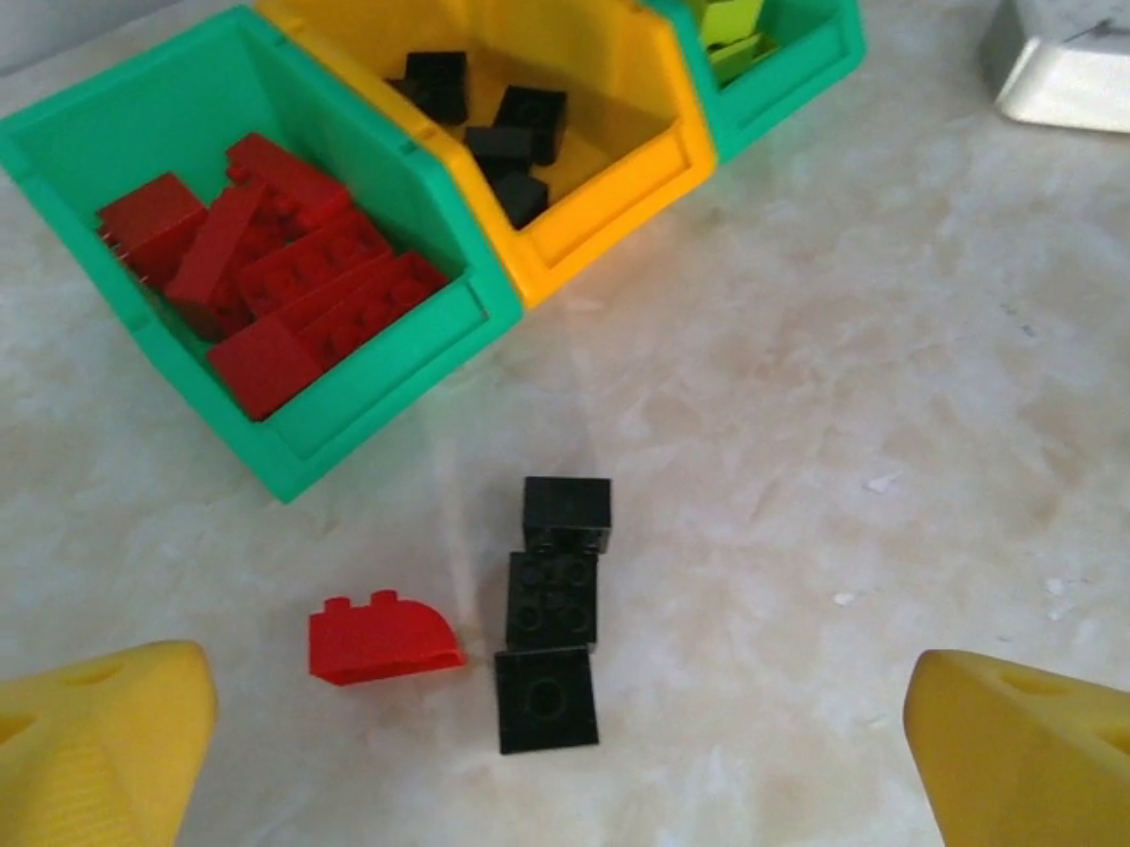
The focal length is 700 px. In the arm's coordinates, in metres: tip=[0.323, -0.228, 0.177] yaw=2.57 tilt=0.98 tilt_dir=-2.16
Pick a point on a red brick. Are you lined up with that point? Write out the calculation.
Red brick: pixel (382, 641)
Where the gripper would land if lowered vertically: (544, 768)
Gap right in the picture: about -0.053 m
Gap up in the picture: about 0.035 m
Picture right, in the arm's axes = (cos(yaw), sin(yaw)) = (cos(2.57), sin(2.57)) = (-0.841, 0.541)
Picture up, in the arm's axes = (-sin(yaw), cos(yaw)) = (-0.541, -0.841)
Move = gap right * picture right + gap up * picture up = -0.053 * (-0.841, 0.541) + 0.035 * (-0.541, -0.841) = (0.026, -0.058) m
New position = tip + move = (0.323, -0.228) + (0.026, -0.058) = (0.349, -0.286) m
Distance to move = sqrt(0.026^2 + (-0.058)^2) = 0.064 m
Lined up (within 0.02 m)? 0.064 >= 0.02, so no
